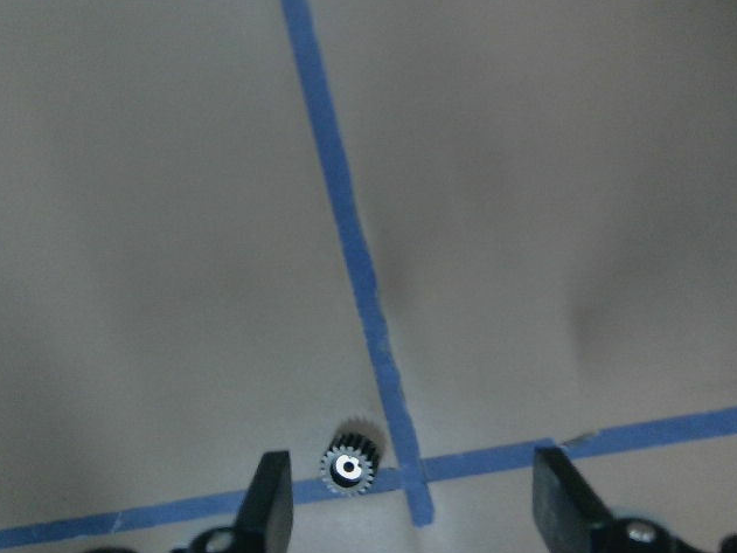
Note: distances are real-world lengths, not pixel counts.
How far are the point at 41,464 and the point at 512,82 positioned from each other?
261 millimetres

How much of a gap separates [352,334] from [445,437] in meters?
0.05

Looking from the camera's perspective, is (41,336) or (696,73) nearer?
(696,73)

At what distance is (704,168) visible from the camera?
17.8 cm

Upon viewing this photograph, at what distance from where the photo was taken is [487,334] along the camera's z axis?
0.20 meters

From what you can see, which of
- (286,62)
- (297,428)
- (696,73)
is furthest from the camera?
(297,428)

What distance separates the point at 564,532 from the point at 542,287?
8.9 cm

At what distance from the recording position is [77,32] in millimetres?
215

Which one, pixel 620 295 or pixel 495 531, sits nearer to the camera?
pixel 620 295

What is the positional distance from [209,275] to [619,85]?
165 millimetres

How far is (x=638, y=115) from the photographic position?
180 millimetres

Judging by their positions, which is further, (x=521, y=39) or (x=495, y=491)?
(x=495, y=491)

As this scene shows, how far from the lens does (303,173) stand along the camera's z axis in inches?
8.09

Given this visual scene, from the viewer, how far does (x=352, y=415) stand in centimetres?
21.6

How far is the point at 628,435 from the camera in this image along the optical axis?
0.641ft

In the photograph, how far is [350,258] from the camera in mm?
207

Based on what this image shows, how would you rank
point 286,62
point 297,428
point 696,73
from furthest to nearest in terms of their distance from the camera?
point 297,428
point 286,62
point 696,73

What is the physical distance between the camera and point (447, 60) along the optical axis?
0.19 m

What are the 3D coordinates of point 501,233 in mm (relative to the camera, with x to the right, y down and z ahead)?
(48, -15, 194)

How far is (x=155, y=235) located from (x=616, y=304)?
178 millimetres

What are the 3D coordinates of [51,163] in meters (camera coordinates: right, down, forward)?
(-0.132, -0.047, 0.226)

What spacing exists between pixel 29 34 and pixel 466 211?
0.623 ft

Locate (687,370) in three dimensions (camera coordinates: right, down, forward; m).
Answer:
(0.111, 0.033, 0.188)
